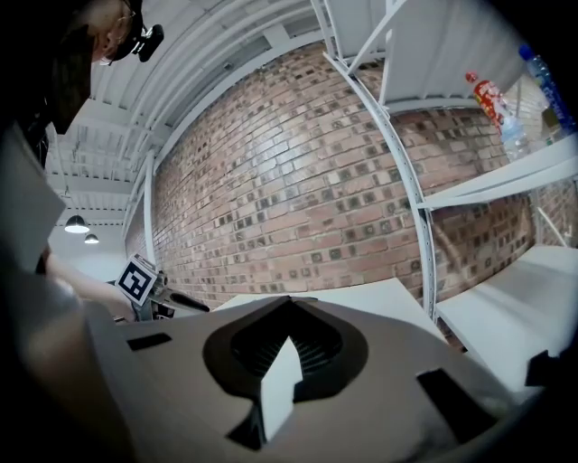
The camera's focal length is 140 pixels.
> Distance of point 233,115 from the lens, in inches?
30 inches
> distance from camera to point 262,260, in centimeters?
67 centimeters
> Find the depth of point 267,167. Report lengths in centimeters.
65 centimeters
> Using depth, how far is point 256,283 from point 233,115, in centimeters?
112 centimeters
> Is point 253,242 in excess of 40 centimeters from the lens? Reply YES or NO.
YES
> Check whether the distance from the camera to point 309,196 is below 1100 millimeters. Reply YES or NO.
YES
